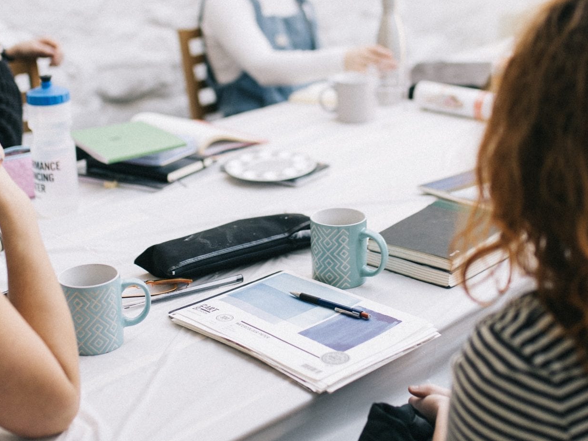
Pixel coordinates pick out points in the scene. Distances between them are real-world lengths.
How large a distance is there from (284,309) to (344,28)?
8.65 feet

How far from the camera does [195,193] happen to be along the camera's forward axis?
1.72 m

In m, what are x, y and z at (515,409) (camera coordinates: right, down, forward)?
(0.19, 0.16, 0.82)

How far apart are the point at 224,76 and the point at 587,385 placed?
2.04m

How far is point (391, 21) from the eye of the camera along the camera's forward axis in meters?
2.23

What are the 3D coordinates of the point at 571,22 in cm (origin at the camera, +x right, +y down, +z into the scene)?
(23, -17, 78)

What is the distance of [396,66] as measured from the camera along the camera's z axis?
225 centimetres

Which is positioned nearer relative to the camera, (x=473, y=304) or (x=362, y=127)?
(x=473, y=304)

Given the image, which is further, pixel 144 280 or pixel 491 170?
pixel 144 280

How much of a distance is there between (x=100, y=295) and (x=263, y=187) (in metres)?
0.64

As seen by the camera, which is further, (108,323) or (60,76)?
(60,76)

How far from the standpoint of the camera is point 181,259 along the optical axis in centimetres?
136

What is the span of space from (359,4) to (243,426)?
2941mm

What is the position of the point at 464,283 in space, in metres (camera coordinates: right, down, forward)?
(0.16, 0.06, 0.88)

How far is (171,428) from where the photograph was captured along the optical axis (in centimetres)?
104

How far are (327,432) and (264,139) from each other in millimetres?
947

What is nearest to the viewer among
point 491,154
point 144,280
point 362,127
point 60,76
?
point 491,154

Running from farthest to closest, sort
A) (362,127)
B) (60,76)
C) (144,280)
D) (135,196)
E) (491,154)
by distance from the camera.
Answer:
(60,76) > (362,127) > (135,196) > (144,280) > (491,154)

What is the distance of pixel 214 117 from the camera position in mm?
2947

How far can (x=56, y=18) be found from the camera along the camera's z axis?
9.29ft

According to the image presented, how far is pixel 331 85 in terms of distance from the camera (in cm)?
232

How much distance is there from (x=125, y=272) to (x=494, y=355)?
28.2 inches

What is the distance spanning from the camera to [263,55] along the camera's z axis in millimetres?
2578
